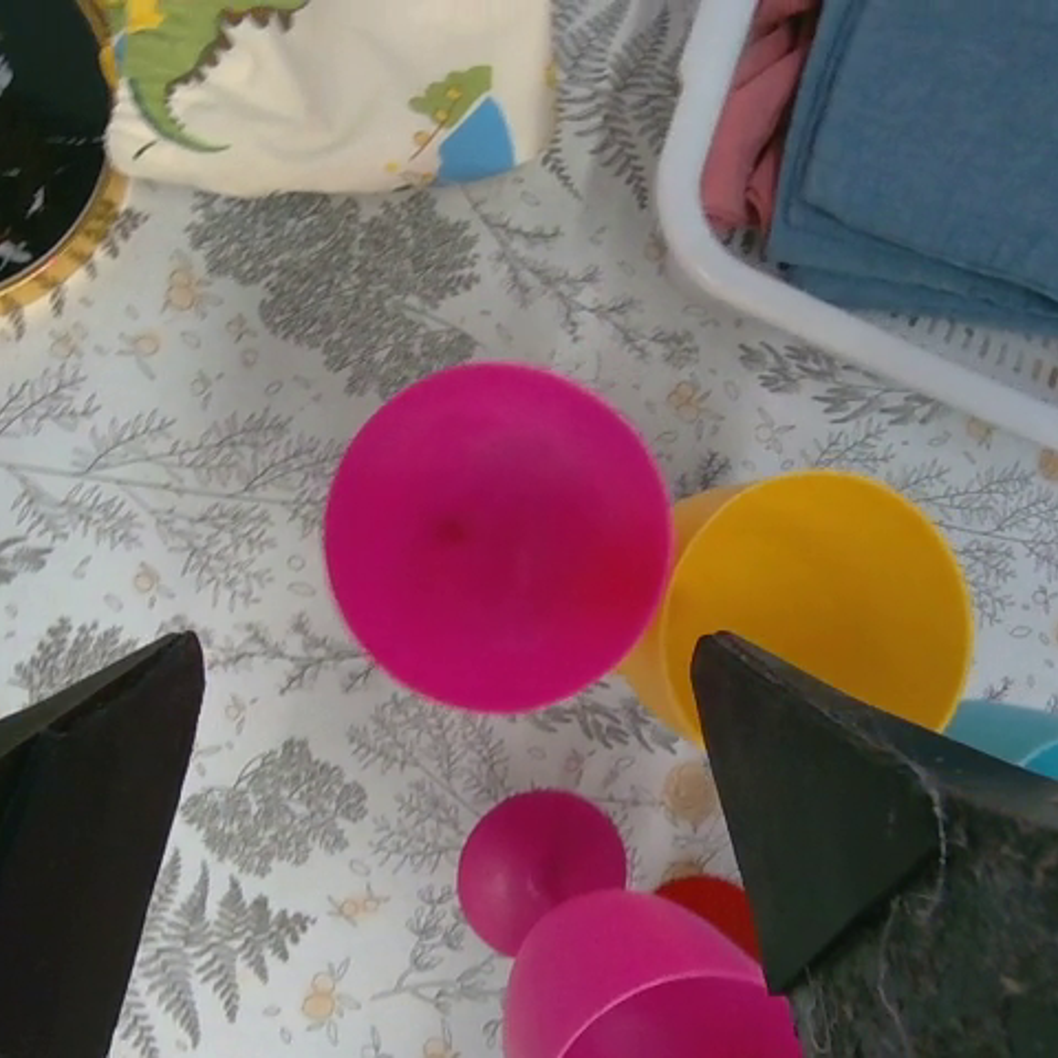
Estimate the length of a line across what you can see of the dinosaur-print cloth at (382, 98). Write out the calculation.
True size ~ 16.0 cm
Edges: (117, 98), (552, 98)
Size in pixels = 552 - 117 = 435 px
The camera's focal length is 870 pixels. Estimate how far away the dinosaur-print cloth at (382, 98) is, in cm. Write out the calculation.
Distance from the camera = focal length * true size / size in pixels = 870 * 16.0 / 435 = 32.0 cm
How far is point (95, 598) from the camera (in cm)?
34.8
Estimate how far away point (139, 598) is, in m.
0.350
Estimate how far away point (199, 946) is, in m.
0.355
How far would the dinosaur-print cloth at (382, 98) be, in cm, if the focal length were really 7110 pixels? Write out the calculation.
Distance from the camera = focal length * true size / size in pixels = 7110 * 16.0 / 435 = 261.5 cm
